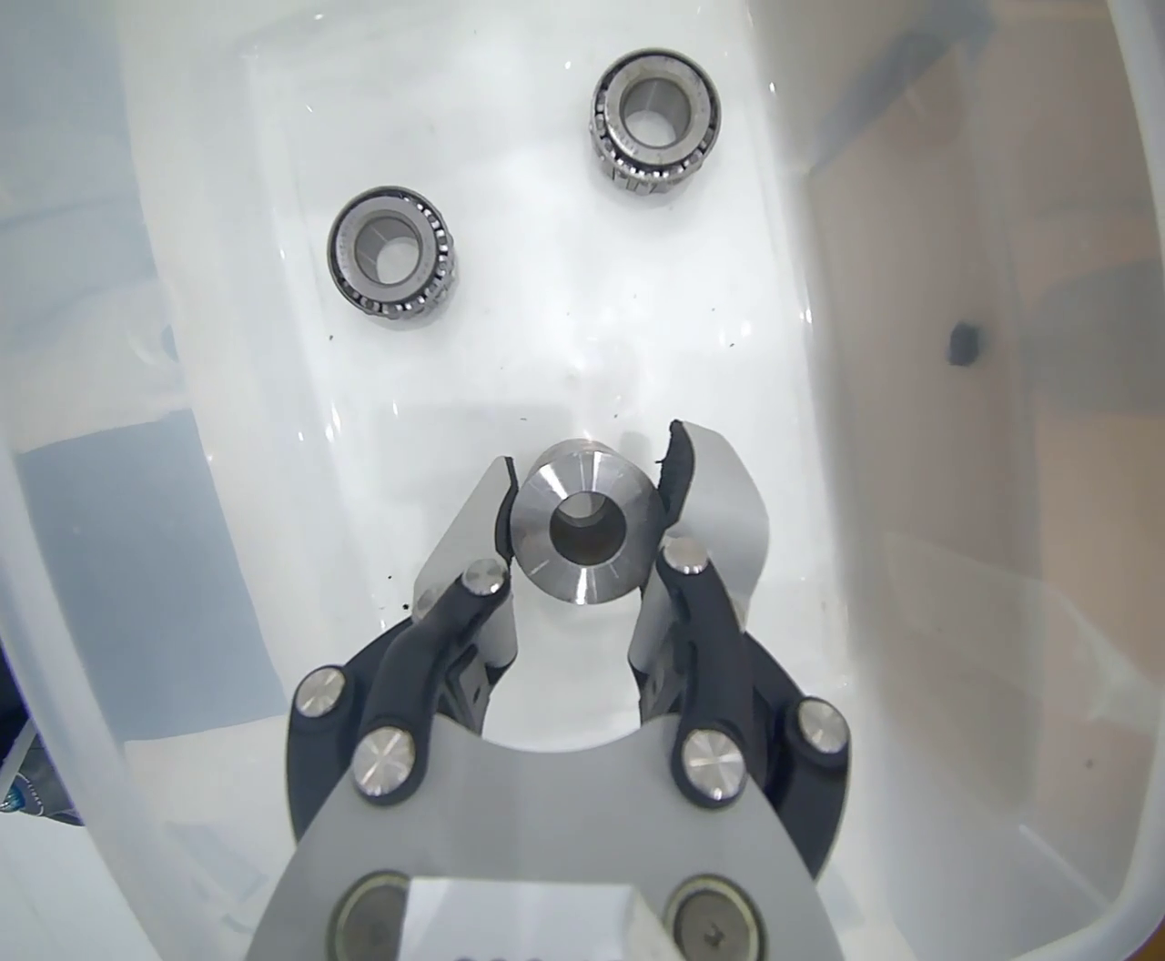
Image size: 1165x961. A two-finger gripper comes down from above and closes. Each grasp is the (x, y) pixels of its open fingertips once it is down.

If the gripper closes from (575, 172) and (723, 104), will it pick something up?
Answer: Yes

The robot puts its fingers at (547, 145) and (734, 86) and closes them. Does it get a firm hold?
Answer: Yes

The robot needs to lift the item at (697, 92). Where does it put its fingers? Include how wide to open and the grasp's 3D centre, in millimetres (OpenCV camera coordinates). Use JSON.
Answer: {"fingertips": [[556, 108], [741, 165]], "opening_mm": 61, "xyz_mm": [26, -103, 133]}

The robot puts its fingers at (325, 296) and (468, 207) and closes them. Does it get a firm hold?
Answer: Yes

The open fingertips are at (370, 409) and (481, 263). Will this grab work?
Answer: No

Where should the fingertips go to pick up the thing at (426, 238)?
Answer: [[347, 339], [459, 185]]

